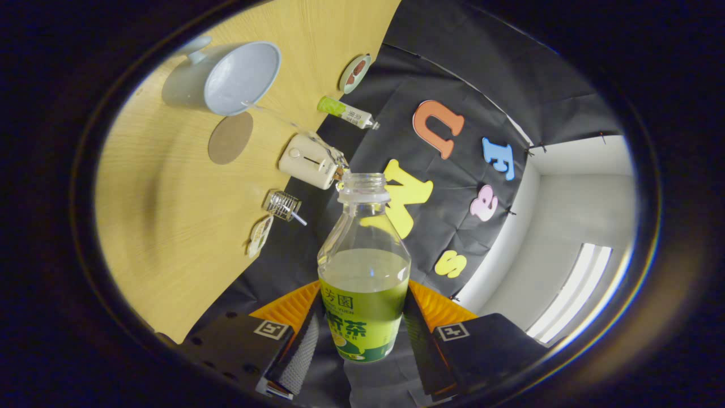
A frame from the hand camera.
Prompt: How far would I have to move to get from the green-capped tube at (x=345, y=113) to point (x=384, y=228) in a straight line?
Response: 486 mm

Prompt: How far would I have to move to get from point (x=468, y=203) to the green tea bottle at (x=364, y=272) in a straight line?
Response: 968 mm

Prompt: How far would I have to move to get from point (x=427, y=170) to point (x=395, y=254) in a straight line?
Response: 791 mm

